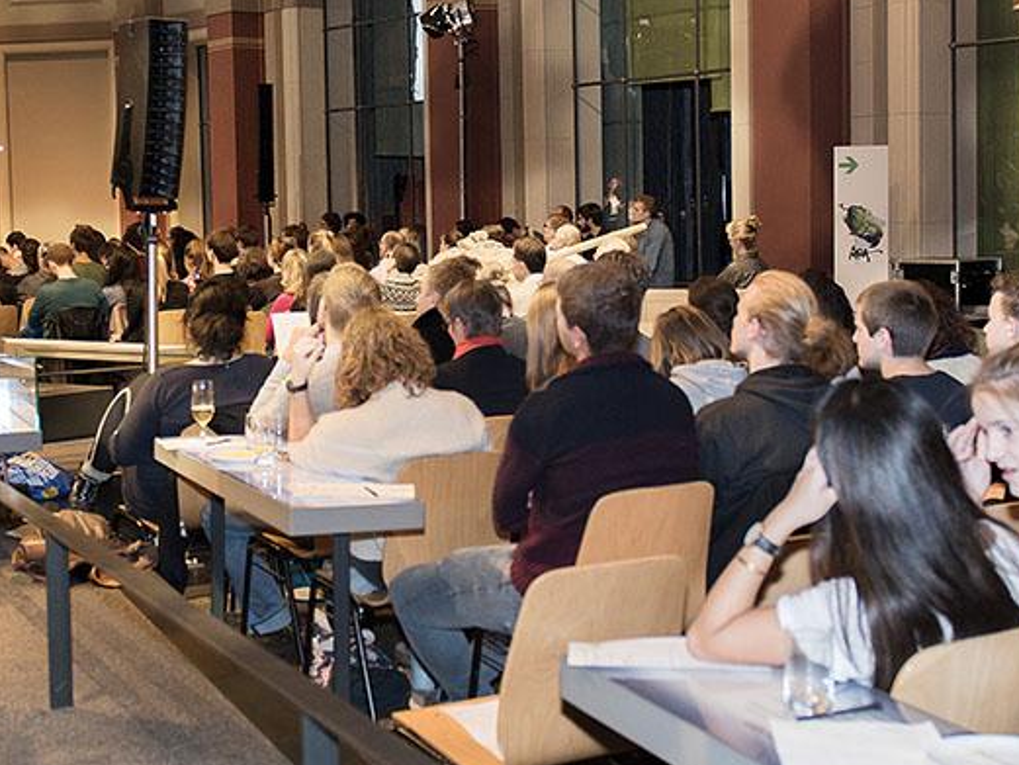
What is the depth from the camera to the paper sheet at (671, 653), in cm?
322.9
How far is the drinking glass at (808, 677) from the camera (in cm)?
284.6
